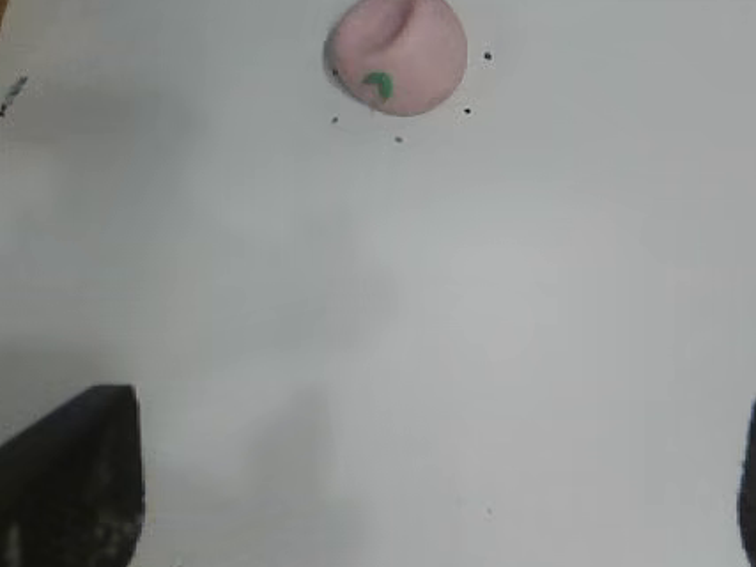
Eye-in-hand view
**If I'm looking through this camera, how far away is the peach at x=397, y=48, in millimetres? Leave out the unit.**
419

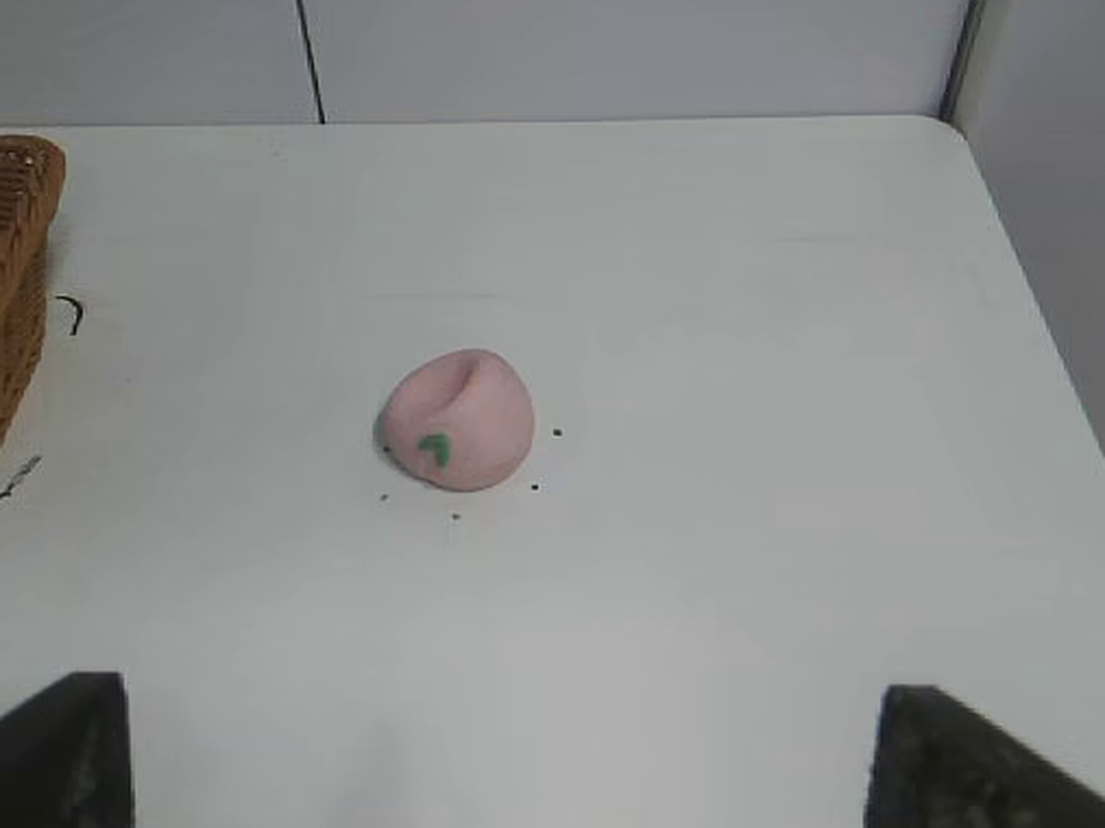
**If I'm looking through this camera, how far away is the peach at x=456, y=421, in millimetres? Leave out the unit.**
464

